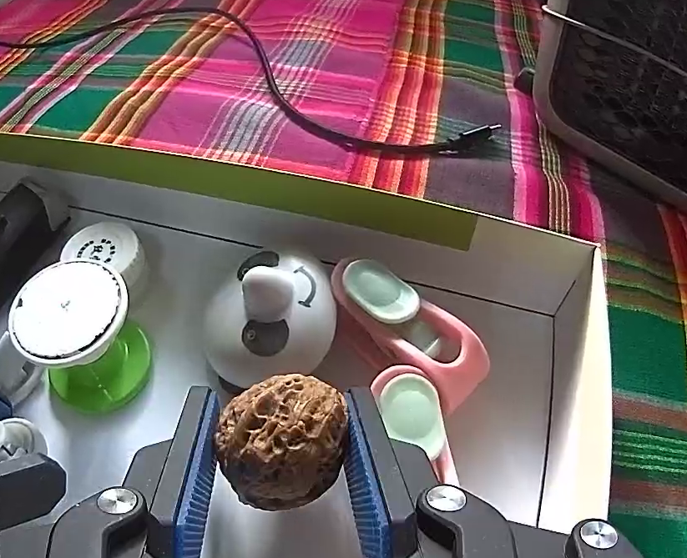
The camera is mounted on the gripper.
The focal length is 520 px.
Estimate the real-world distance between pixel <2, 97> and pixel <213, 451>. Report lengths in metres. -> 0.265 m
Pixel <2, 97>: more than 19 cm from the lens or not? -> Yes
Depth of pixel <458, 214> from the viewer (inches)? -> 5.5 in
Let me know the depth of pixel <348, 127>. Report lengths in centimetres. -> 22.1 cm
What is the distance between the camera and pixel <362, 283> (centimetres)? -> 13.8 cm
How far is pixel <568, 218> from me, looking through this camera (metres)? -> 0.191 m
